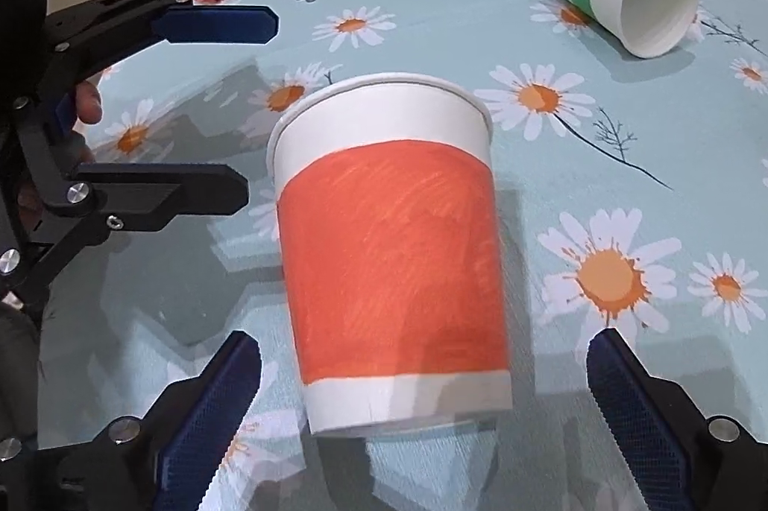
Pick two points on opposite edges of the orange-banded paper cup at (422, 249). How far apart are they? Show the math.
Physical span ≈ 5.8 cm
Edges: (282, 263), (500, 242)
Span in pixels = √((500 - 282)² + (263 - 242)²) = 219 px
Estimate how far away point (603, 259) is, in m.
0.165
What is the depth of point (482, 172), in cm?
12.9
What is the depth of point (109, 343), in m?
0.155
